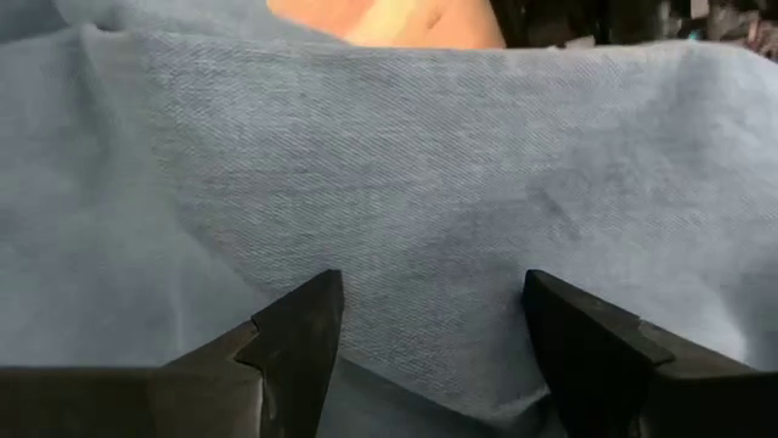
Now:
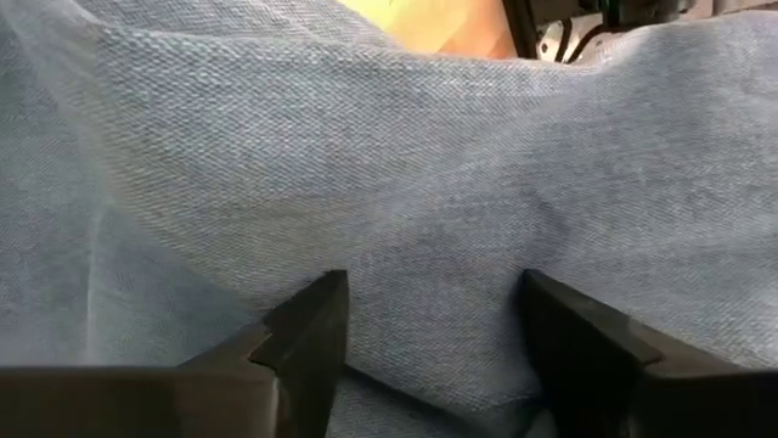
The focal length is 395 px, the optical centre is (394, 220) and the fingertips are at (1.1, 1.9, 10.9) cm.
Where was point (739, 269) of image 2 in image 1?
[702, 286]
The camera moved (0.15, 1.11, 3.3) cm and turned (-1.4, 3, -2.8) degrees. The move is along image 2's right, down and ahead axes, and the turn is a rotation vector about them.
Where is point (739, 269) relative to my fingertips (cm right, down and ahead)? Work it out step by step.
Same point in image 1: (702, 286)
Lens distortion: small
Without the rotation = (702, 286) rotated by (1.4, -3, 2.8) degrees = (666, 288)
Shift in x = 666 - 739 = -73 px
Pixels from centre = 666 - 394 = 272 px
Depth = (focal length * move right - pixels from centre * move ahead) / shift = (395 * 0.15 - 272 * 3.3) / (-73) = (59.25 - 897.6) / (-73) = -838.35 / (-73) = 11.5 cm
Right of the camera ≈ 10.2 cm
Down from the camera ≈ 1.5 cm
Offset = (right, down, depth) - fingertips = (10.2, 1.5, 11.5) - (1.1, 1.9, 10.9) = (9.1, -0.4, 0.6) cm
Would closing now pinch that exact spot? no
